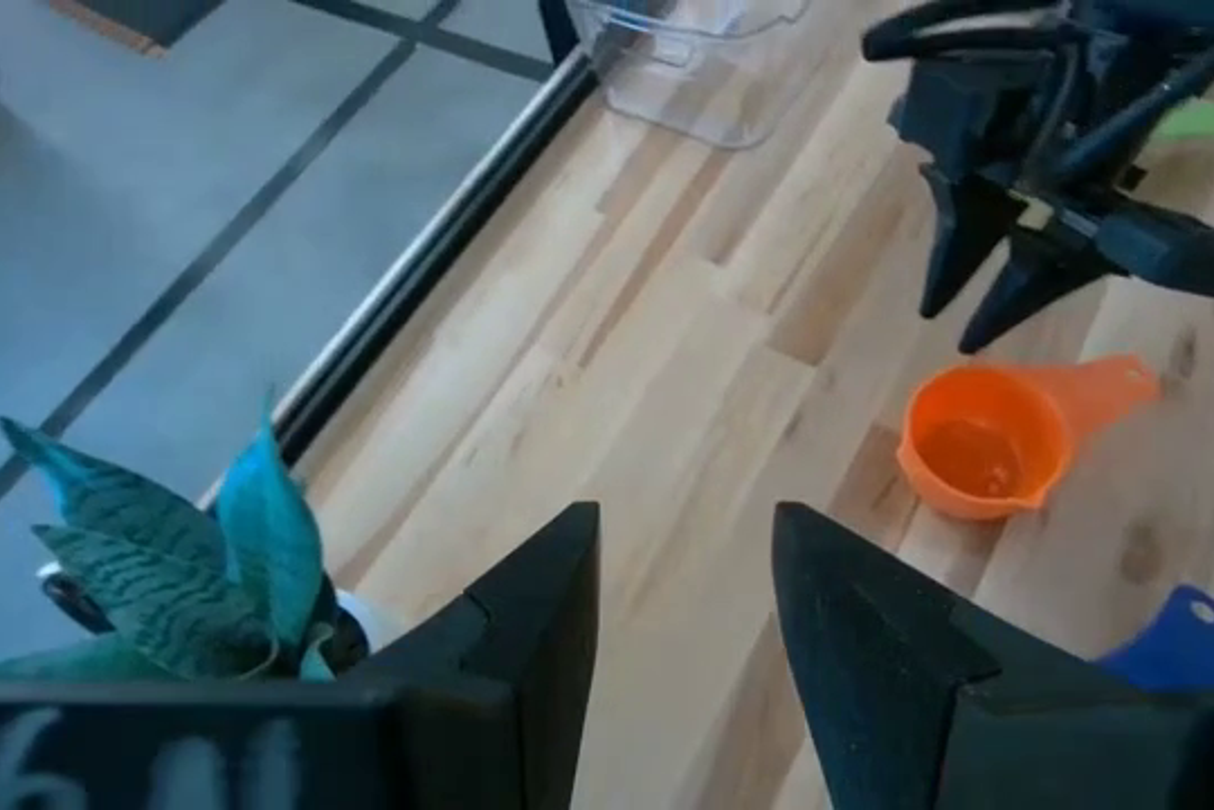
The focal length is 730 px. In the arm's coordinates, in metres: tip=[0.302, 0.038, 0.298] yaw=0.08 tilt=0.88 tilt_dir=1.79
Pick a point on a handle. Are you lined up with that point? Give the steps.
Handle: at (1098, 390)
Spot straight below the gripper: (752, 738)
Offset right in the picture ≈ 0.194 m
Offset up in the picture ≈ 0.157 m
Picture right, in the arm's axes = (cos(yaw), sin(yaw)) = (cos(0.08), sin(0.08)) = (0.997, 0.080)
Picture up, in the arm's axes = (-sin(yaw), cos(yaw)) = (-0.080, 0.997)
Move = offset right × picture right + offset up × picture up = 0.194 × (0.997, 0.080) + 0.157 × (-0.080, 0.997) = (0.181, 0.172) m
New position = tip + move = (0.302, 0.038) + (0.181, 0.172) = (0.483, 0.210) m
Distance to move = √(0.181² + 0.172²) = 0.250 m
Lined up (within 0.02 m)? 0.250 ≥ 0.02, so no
